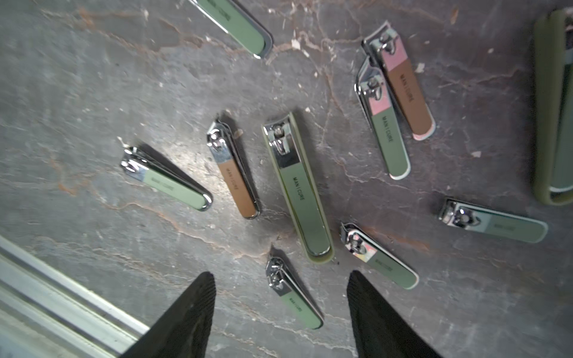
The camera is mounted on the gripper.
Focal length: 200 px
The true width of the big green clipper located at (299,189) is 1.8 centimeters.
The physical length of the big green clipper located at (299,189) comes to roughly 8.3 centimeters.
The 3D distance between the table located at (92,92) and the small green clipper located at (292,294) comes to 16.9 centimeters.
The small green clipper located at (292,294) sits 12.5 centimeters from the camera.
